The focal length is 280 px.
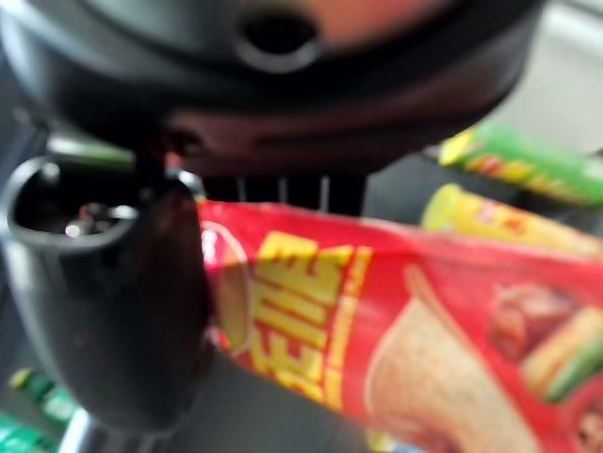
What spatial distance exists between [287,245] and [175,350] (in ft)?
0.126

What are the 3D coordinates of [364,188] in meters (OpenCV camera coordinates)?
(0.021, -0.016, 0.096)

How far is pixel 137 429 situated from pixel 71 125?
0.257 feet

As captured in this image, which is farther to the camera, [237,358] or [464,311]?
[237,358]

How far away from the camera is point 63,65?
42mm

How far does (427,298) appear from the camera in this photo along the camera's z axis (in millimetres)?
64

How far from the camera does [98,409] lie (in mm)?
70

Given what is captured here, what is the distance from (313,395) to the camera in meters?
0.079

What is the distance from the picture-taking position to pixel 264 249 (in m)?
0.078

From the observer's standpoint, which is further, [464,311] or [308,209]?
[308,209]

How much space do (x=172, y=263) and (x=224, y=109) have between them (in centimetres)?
3.6

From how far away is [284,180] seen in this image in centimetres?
9.5

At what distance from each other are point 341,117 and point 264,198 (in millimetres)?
51

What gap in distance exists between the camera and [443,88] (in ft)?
0.161

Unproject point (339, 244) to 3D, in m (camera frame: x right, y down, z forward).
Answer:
(0.010, 0.002, 0.073)

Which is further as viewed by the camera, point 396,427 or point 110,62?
point 396,427

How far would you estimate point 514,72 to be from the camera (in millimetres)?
54

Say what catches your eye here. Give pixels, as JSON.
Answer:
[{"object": "red can", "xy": [405, 330]}]
